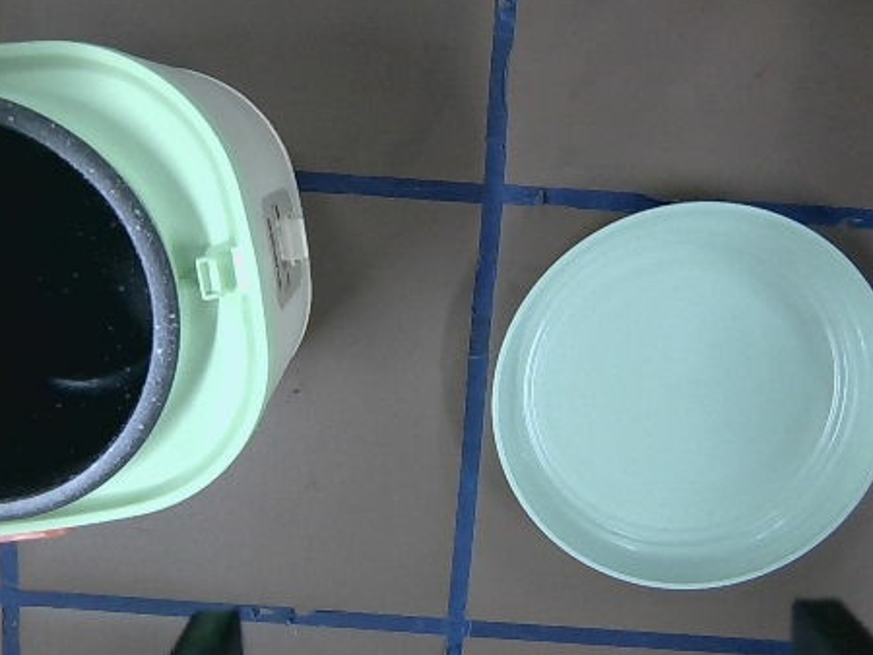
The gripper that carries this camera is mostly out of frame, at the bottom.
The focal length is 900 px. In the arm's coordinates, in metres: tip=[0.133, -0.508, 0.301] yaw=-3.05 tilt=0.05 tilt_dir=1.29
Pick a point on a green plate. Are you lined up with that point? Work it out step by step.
Green plate: at (697, 384)
Going straight down, the gripper lands at: (480, 328)
Gap right in the picture ≈ 0.111 m
Gap up in the picture ≈ -0.031 m
Picture right, in the arm's axes = (cos(yaw), sin(yaw)) = (cos(-3.05), sin(-3.05)) = (-0.996, -0.091)
Picture up, in the arm's axes = (-sin(yaw), cos(yaw)) = (0.091, -0.996)
Move = gap right × picture right + gap up × picture up = 0.111 × (-0.996, -0.091) + (-0.031) × (0.091, -0.996) = (-0.113, 0.021) m
Target = tip + move = (0.133, -0.508) + (-0.113, 0.021) = (0.020, -0.487) m
Length of the move = √((-0.113)² + 0.021²) = 0.115 m
Lined up (within 0.02 m)? 0.115 ≥ 0.02, so no
